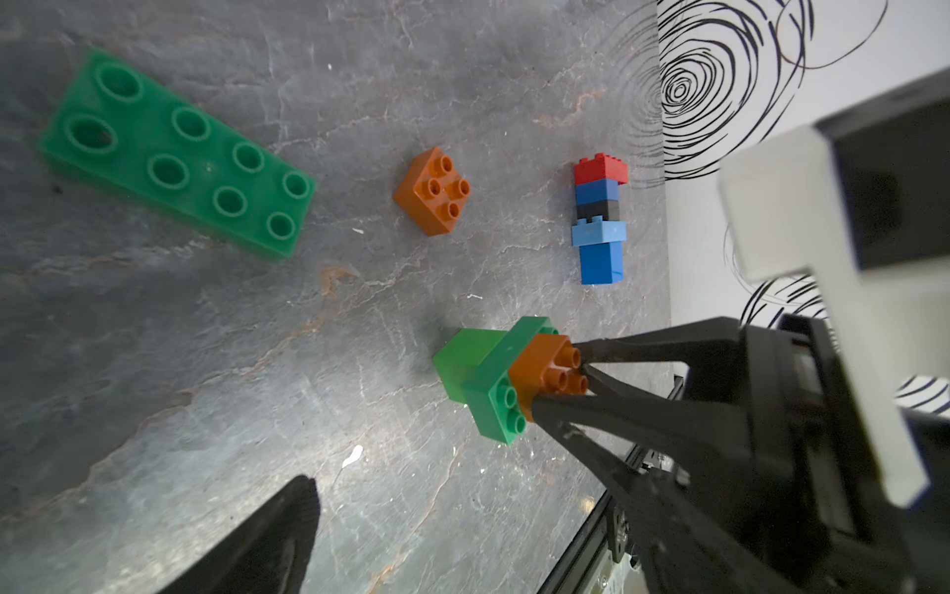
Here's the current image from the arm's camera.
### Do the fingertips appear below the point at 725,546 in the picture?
no

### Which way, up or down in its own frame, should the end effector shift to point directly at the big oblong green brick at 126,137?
up

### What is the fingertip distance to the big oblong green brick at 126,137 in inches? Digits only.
5.4

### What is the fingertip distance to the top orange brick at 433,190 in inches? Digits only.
5.3

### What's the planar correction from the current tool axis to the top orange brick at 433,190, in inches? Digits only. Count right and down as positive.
-0.8, -2.2

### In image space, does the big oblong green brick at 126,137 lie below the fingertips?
no

